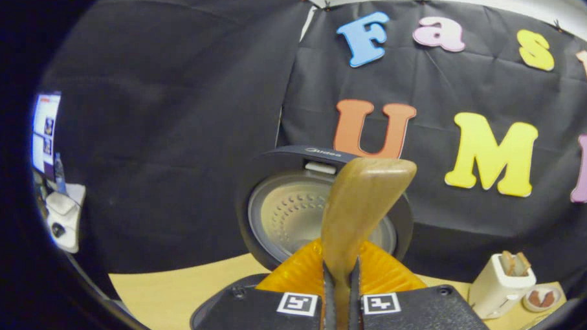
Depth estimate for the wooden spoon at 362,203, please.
The camera is 79 mm from the wooden spoon at 362,203.

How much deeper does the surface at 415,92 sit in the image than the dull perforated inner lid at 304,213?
About 389 mm.

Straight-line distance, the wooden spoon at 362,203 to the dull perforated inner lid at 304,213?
I'd say 139 mm.

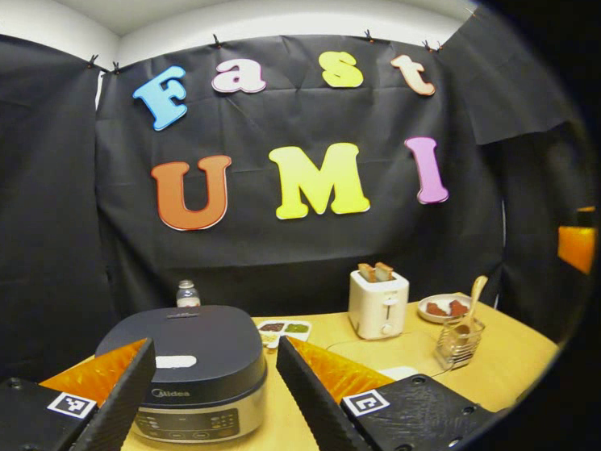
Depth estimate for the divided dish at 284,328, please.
The camera is 674 mm from the divided dish at 284,328.

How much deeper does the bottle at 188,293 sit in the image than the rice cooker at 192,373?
About 404 mm.

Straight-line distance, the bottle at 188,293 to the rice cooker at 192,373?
I'd say 448 mm.

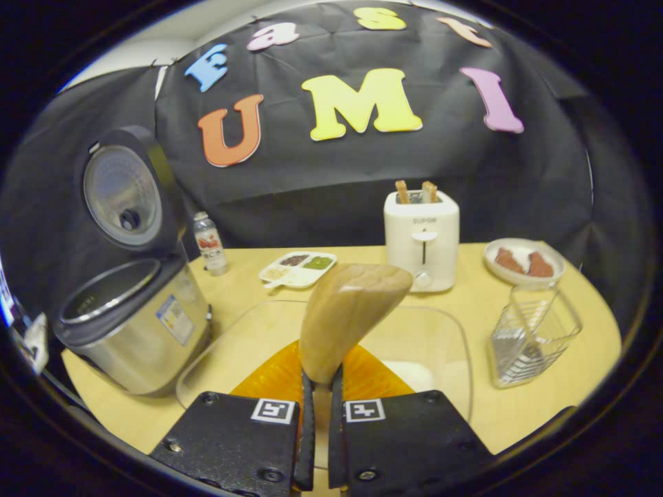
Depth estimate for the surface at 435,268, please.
The camera is 329 mm from the surface at 435,268.

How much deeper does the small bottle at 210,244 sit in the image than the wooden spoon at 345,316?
About 432 mm.

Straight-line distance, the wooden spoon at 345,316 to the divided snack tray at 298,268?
I'd say 447 mm.

